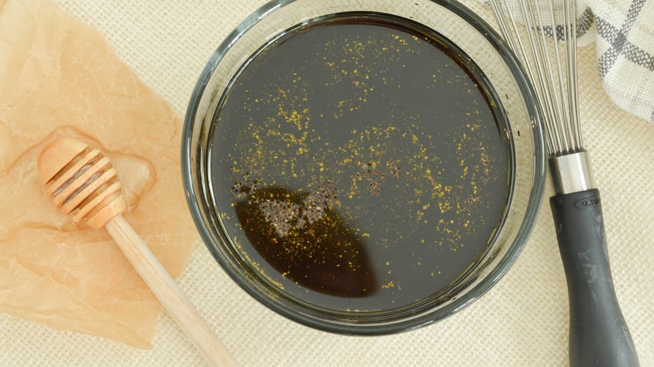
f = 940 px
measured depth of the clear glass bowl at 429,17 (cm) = 41
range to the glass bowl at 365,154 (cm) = 40
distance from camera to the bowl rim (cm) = 38
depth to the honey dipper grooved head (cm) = 39
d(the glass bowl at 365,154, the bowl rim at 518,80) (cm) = 7
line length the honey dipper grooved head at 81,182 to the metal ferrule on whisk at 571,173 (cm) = 20
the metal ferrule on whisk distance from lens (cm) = 39
